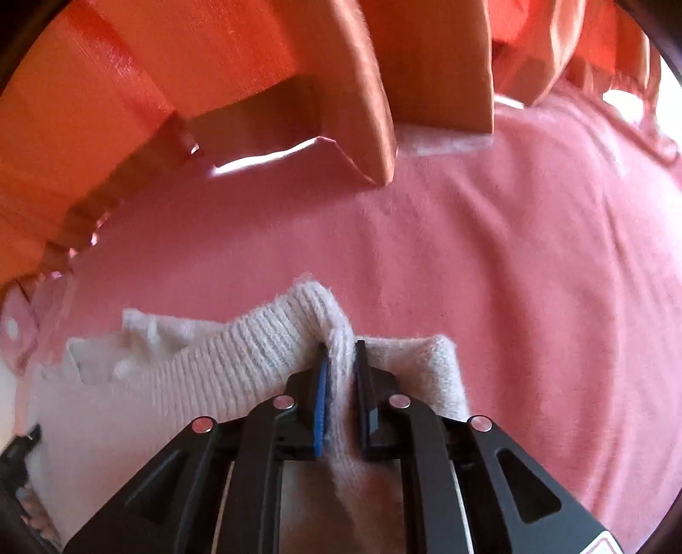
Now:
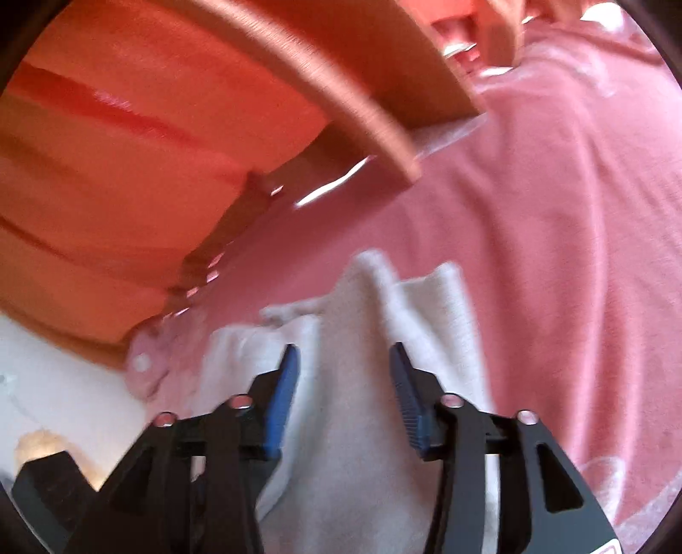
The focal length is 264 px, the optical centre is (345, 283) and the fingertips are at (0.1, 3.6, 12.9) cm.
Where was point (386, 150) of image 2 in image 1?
[376, 132]
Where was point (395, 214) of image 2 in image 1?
[351, 219]
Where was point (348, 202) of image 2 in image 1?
[279, 186]
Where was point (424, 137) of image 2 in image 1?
[405, 134]
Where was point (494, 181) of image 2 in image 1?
[506, 222]
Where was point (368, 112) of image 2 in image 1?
[372, 76]
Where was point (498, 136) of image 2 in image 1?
[512, 167]
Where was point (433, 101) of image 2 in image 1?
[443, 95]
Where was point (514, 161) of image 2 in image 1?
[535, 202]
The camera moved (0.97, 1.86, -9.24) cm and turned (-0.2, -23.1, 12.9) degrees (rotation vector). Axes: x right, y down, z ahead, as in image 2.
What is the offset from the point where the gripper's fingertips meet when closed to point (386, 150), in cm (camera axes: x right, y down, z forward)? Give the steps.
In image 1: (376, 132)
Lens distortion: too large to triangulate
Estimated depth ≈ 22.1 cm
Right of the camera ≈ 3.8 cm
Down from the camera ≈ -12.4 cm
From the fingertips = (right, down, depth) − fingertips = (3.8, -12.4, 22.1) − (0.1, 3.6, 12.9) = (3.7, -16.0, 9.2) cm
Is that point where the fingertips would close? no
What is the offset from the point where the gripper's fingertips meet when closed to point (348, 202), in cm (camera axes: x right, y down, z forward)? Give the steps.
In image 1: (279, 186)
Lens distortion: too large to triangulate
Estimated depth ≈ 30.6 cm
Right of the camera ≈ 0.3 cm
Down from the camera ≈ -9.7 cm
From the fingertips = (right, down, depth) − fingertips = (0.3, -9.7, 30.6) − (0.1, 3.6, 12.9) = (0.2, -13.3, 17.7) cm
Is that point where the fingertips would close? no
